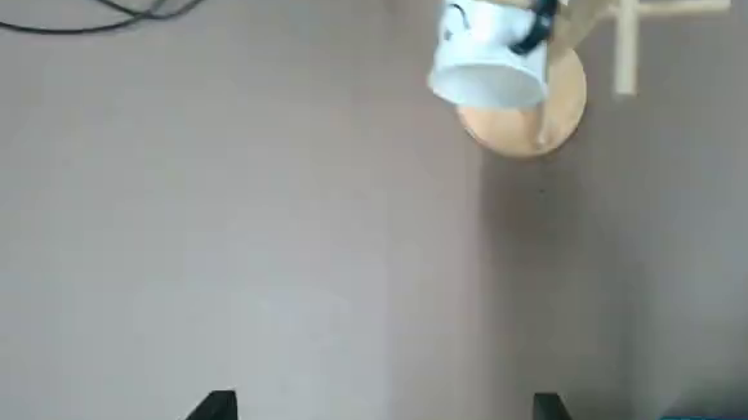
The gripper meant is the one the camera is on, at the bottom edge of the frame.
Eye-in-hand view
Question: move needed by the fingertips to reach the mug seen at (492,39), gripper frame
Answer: Roughly 0.061 metres right, 0.169 metres up and 0.235 metres forward.

